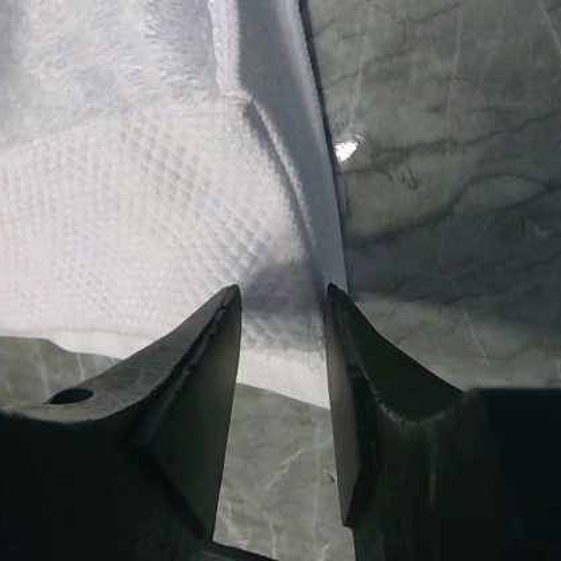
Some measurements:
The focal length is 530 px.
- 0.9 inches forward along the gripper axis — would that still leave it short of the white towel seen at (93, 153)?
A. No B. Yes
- B
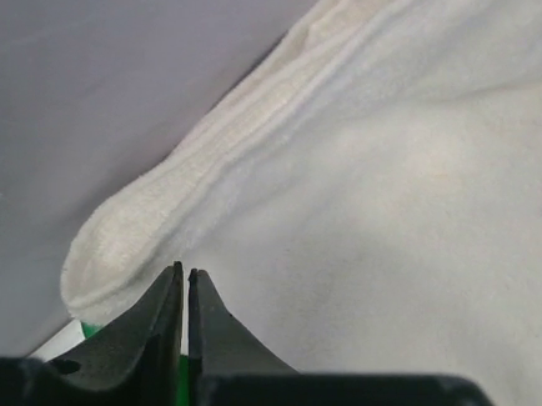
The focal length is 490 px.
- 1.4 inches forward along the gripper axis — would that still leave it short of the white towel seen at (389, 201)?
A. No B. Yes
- B
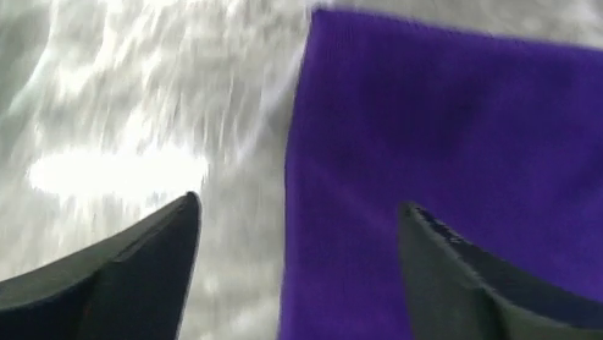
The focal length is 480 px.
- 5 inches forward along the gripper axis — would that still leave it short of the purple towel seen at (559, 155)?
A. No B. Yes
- A
